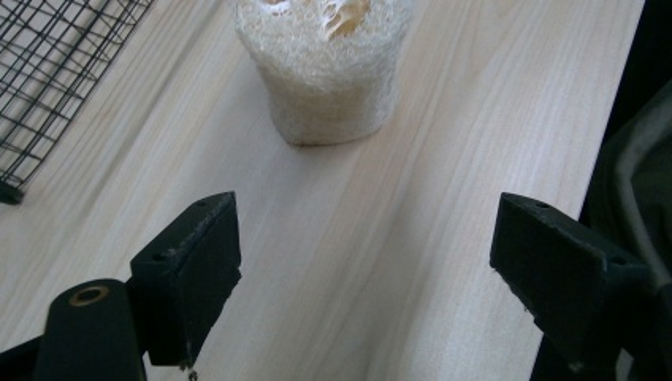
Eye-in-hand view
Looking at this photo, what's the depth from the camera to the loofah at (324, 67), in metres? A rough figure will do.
~0.10 m
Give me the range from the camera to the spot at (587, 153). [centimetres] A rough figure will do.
~17 cm
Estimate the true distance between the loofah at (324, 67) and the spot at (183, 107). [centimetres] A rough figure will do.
~11 cm
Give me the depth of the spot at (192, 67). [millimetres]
~189 mm
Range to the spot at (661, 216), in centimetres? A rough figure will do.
~24 cm
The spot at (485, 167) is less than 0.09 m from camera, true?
No
